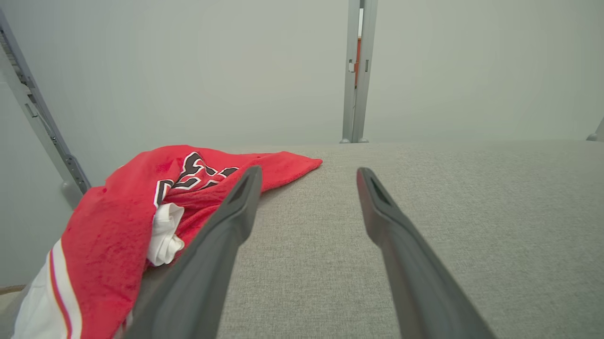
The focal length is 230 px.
I need to know: is the garment at (122, 221) nearer the camera than the spot at pixel (309, 105) is?
Answer:
Yes
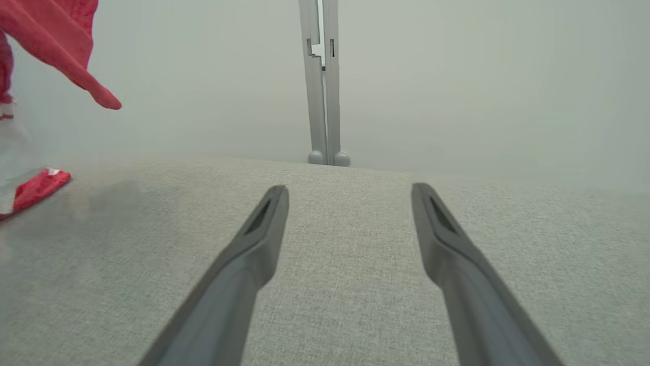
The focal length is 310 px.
I need to know: is the vertical metal post at (321, 58) nearer the camera than the spot at pixel (180, 139) is?
Answer:
Yes
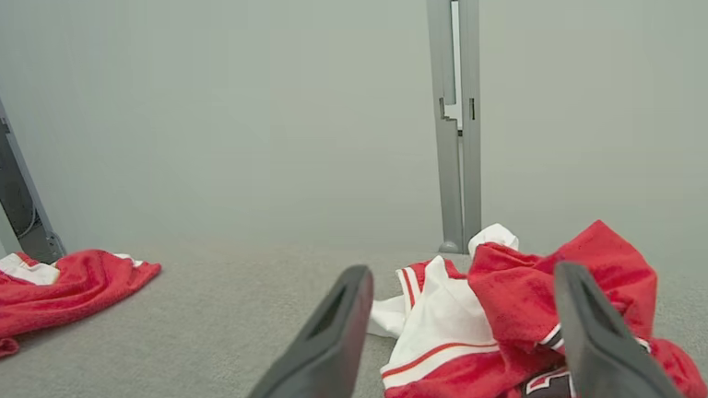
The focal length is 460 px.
I need to know: is the spot at pixel (203, 41) nearer the camera than the jersey at (521, 372) is?
Answer:
No
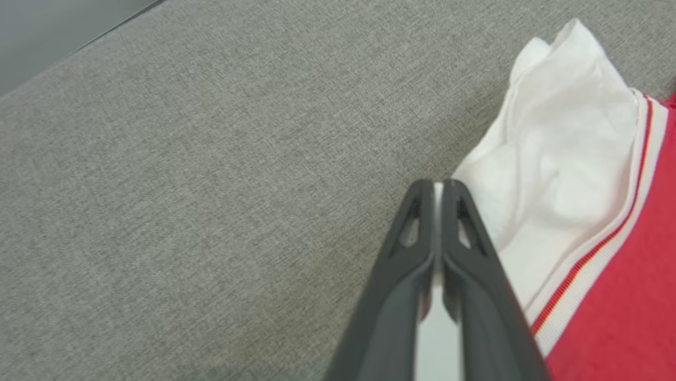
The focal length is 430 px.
I need to know: is the spot at pixel (198, 197) nearer the camera than the spot at pixel (396, 256) is?
Answer:
No
